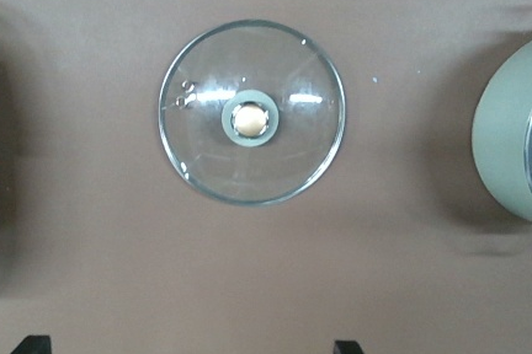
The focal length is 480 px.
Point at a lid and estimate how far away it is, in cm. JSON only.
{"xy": [253, 97], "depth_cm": 58.1}
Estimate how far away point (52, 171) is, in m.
0.647
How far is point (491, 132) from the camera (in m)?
0.550
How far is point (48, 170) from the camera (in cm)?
64.7
